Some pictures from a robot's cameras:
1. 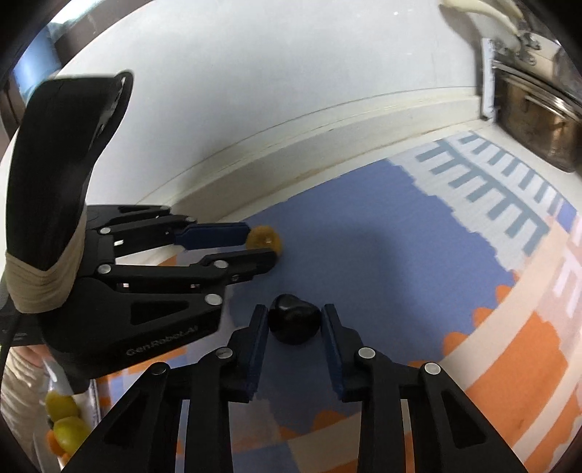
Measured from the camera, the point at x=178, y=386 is 6.2 centimetres away.
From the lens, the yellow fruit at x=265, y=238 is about 16.1 centimetres away.
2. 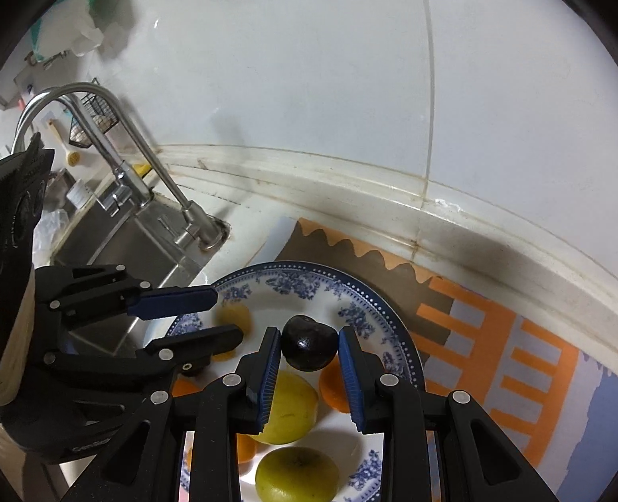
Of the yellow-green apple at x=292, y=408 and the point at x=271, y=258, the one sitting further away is the point at x=271, y=258.
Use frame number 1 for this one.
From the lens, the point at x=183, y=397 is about 6.3 centimetres away.
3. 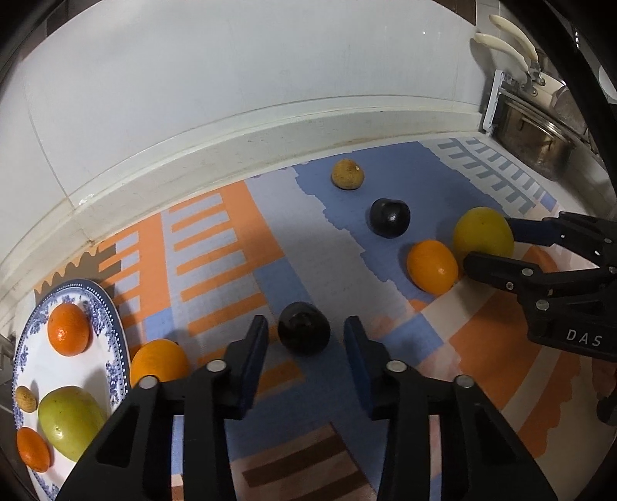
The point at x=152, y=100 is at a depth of 14.4 centimetres.
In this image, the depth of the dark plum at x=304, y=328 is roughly 10.6 centimetres.
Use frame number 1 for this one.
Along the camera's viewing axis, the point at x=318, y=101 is 19.3 centimetres out.
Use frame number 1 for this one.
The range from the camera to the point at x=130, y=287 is 8.0 centimetres.
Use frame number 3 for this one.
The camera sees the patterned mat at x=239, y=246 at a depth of 16.7 centimetres.
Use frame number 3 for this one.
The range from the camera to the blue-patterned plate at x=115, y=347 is 10.5 centimetres.
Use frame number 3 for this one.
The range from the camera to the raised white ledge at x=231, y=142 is 20.5 centimetres.
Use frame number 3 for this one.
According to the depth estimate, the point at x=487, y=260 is 10.8 centimetres from the camera.
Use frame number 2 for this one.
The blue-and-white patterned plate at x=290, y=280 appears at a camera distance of 19.7 centimetres.
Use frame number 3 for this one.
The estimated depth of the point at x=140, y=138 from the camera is 16.4 centimetres.
